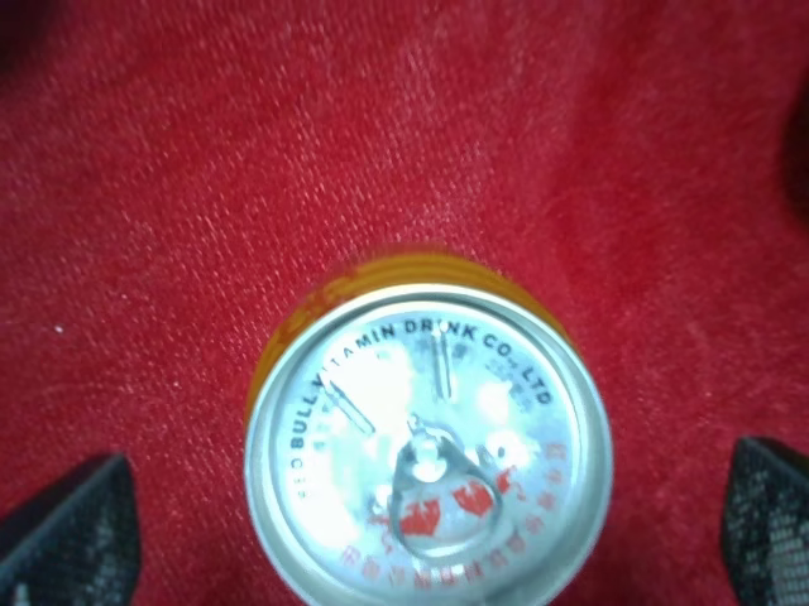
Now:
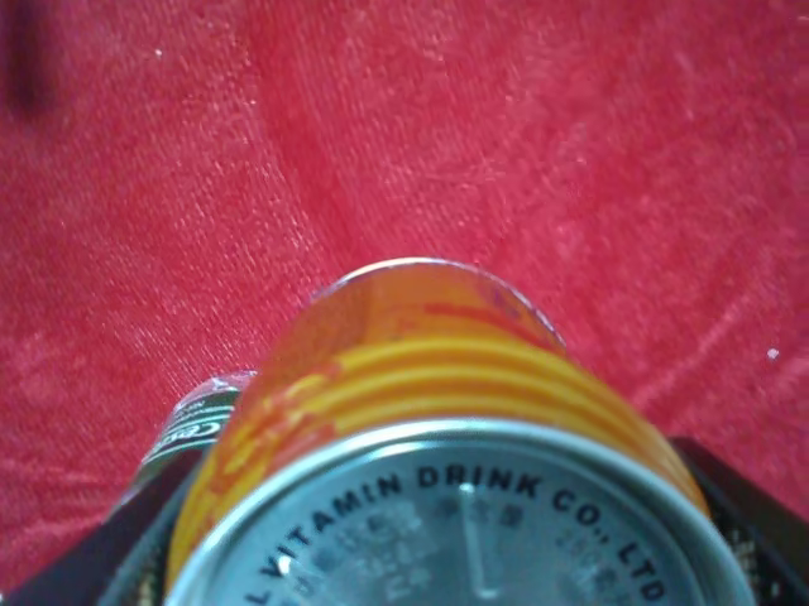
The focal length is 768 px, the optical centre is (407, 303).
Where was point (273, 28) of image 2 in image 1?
[206, 296]
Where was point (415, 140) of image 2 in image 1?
hidden
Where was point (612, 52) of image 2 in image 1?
[616, 322]
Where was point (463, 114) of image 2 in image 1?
hidden
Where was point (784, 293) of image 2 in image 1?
out of view
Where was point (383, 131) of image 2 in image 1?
hidden
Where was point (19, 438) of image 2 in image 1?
out of view
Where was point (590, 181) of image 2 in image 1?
hidden
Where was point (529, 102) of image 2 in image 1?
hidden
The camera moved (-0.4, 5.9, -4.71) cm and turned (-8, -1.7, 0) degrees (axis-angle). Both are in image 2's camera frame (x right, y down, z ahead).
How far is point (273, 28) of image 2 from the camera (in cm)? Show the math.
Same point in image 1: (206, 296)
Lens distortion: small
With the camera's turn undone = (206, 296) rotated by (8, 1.7, 0) degrees = (228, 188)
Parallax in y = 188 - 28 = 160 px
Pixels from centre = 188 - 303 = -115 px
Depth = (focal length * move down - pixels from centre * move ahead) / parallax = (768 * 5.9 - (-115) * (-4.71)) / 160 = (4531.2 - 541.65) / 160 = 3989.55 / 160 = 24.9 cm
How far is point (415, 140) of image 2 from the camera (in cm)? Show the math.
Same point in image 1: hidden, so can't triangulate
Depth by eye ~ 26.4 cm
